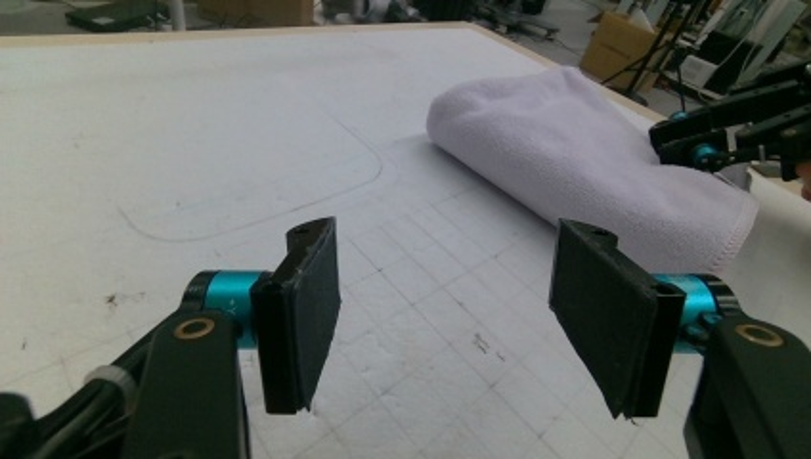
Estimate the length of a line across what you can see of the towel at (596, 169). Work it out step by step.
Actual span ≈ 17.5 cm
Edge pixels: (472, 83), (729, 261)
Span in pixels = √((729 − 472)² + (261 − 83)²) = 313 px
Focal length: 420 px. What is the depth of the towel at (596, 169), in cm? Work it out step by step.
Distance from the camera = focal length × actual span ÷ span in pixels = 420 × 17.5 ÷ 313 = 23.5 cm
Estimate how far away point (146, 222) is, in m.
0.188
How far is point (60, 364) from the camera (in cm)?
13.6
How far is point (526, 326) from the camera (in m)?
0.190
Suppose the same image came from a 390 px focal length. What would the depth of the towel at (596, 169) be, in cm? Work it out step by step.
Distance from the camera = focal length × actual span ÷ span in pixels = 390 × 17.5 ÷ 313 = 21.8 cm
